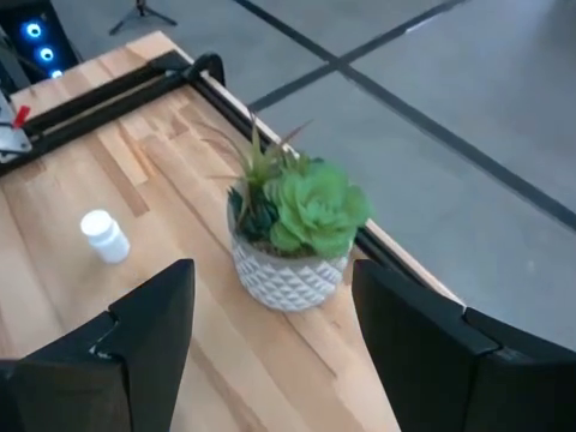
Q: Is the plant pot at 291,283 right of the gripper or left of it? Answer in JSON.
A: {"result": "right"}
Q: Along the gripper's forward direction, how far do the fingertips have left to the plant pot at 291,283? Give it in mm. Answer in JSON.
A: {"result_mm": 242}
